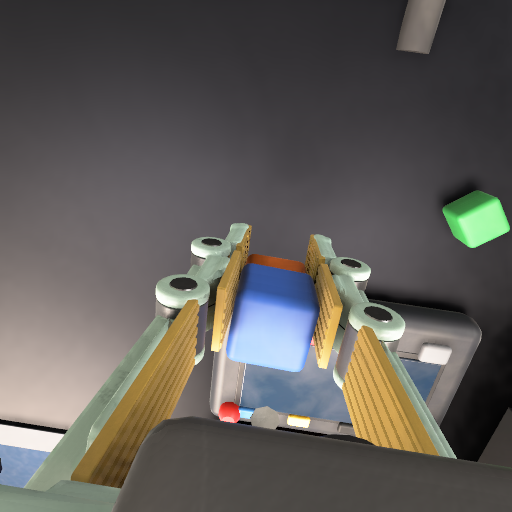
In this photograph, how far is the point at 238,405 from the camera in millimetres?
431

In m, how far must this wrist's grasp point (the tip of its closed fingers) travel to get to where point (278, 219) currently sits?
0.181

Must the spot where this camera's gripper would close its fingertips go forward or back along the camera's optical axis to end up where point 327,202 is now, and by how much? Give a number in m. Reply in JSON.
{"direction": "forward", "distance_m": 0.163}

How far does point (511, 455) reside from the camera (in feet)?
1.362

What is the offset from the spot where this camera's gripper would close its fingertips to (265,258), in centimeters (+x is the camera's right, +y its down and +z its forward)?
(-0.6, -0.5, 1.5)

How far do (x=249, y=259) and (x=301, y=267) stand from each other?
34 millimetres

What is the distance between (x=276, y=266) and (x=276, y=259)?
1.1 cm

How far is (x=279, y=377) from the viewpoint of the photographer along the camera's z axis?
0.404 metres

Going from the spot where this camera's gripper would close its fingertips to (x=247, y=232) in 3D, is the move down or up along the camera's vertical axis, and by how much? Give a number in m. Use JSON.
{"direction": "up", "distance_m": 0.021}

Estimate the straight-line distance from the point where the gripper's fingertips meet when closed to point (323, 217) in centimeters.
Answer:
18.7

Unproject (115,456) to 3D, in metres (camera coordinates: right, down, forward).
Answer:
(-0.030, 0.042, 0.071)

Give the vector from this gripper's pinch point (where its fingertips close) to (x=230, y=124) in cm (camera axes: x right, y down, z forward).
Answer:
(-3.9, -14.0, 13.9)

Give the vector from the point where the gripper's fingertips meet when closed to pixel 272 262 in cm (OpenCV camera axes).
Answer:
(-0.2, -0.2, 1.1)

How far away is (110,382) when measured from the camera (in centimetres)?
9.5

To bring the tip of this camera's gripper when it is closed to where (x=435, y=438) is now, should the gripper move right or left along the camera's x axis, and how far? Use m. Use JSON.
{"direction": "right", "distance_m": 0.031}

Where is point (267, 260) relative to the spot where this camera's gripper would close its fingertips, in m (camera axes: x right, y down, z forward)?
(-0.005, -0.003, 0.013)

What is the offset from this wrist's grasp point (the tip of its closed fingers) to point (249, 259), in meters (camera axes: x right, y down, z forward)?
(-0.017, -0.004, 0.012)

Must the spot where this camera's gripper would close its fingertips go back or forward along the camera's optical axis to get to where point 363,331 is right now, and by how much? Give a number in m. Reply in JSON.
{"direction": "back", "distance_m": 0.082}

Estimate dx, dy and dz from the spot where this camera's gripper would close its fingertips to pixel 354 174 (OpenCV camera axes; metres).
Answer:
(0.090, -0.092, 0.149)

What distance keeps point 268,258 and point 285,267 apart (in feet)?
0.049
